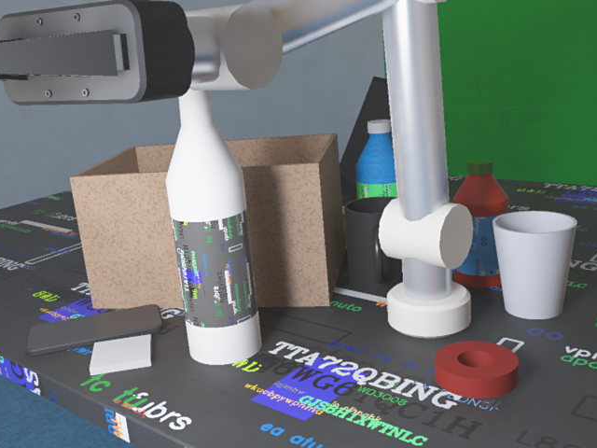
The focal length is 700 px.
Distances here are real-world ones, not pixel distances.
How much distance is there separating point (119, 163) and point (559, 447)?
25.83 inches

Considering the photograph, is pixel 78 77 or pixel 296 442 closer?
pixel 78 77

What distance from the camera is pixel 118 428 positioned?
0.629 metres

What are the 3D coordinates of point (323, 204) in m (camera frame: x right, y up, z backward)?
(0.028, 0.022, -0.793)

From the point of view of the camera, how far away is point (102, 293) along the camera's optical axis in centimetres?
85.9

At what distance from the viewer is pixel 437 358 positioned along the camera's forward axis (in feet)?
2.076

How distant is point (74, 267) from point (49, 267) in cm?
4.2

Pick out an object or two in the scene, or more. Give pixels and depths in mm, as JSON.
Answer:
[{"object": "bottle", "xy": [482, 211], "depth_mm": 805}, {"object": "phone", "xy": [93, 329], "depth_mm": 782}, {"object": "tile", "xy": [121, 355], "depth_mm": 715}]

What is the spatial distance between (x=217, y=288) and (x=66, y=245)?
572 millimetres

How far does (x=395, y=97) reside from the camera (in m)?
0.666

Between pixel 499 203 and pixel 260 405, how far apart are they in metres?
0.374

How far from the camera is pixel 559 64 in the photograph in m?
2.318

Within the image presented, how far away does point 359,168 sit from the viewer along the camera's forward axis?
909mm

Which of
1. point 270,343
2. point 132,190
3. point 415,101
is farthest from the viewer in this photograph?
point 132,190

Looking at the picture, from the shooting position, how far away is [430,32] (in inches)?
25.17

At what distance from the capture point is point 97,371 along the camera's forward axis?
0.694m

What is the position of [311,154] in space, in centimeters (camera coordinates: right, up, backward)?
(1.7, 9.6, -96.4)

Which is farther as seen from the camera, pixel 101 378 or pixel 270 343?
pixel 270 343
